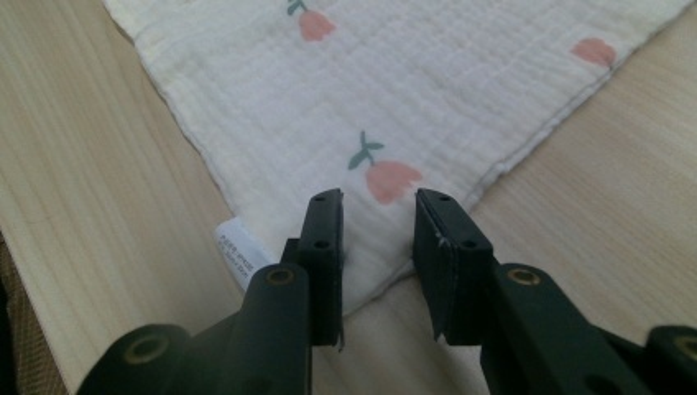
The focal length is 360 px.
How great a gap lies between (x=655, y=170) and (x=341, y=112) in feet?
0.355

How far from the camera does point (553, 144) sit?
0.405 feet

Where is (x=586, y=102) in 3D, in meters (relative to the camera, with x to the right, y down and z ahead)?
(0.087, -0.035, 0.129)

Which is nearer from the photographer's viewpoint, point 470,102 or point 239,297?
point 239,297

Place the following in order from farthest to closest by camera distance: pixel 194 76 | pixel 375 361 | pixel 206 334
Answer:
pixel 194 76, pixel 375 361, pixel 206 334

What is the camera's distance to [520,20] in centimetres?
14.7

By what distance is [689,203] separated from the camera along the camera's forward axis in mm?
113

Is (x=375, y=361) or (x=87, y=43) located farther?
(x=87, y=43)

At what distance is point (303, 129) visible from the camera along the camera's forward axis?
5.16 inches

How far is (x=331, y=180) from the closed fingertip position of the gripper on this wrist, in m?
0.023

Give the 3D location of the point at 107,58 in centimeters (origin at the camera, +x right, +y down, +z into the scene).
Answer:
(-10.2, -5.9, 15.0)

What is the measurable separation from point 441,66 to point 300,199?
7.6cm

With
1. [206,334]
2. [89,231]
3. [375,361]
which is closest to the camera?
[206,334]

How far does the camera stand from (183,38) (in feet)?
0.500

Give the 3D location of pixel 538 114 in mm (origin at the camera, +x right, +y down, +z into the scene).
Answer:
(69, -30, 128)

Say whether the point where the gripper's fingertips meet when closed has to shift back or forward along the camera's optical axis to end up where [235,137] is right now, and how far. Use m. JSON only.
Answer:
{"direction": "forward", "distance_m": 0.019}

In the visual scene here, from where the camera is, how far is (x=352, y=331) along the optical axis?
10.4 cm

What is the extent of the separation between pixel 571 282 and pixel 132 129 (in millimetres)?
160

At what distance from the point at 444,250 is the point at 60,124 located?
0.153m

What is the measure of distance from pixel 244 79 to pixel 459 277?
0.372 feet

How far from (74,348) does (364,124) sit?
116 millimetres

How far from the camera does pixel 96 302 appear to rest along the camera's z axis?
111mm

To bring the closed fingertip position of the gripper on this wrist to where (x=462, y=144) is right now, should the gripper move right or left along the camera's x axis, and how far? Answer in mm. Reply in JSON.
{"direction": "right", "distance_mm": 32}

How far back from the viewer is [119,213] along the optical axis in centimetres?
12.2

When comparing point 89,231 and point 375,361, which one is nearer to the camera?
point 375,361

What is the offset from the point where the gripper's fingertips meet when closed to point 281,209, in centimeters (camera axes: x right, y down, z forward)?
(-3.1, -0.4, 0.7)

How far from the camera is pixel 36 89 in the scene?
14.6 centimetres
